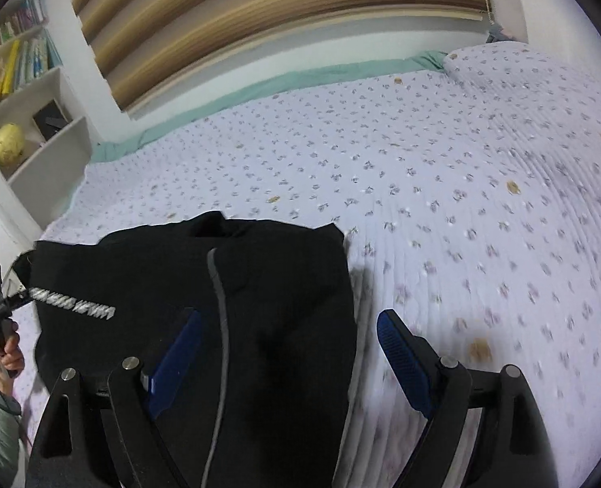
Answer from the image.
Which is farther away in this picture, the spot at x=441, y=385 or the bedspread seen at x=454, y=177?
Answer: The bedspread seen at x=454, y=177
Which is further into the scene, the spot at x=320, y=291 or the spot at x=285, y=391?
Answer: The spot at x=320, y=291
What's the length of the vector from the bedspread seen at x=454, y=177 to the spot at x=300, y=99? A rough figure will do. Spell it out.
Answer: Forty-eight centimetres
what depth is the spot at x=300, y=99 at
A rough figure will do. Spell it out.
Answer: Fifty-nine centimetres
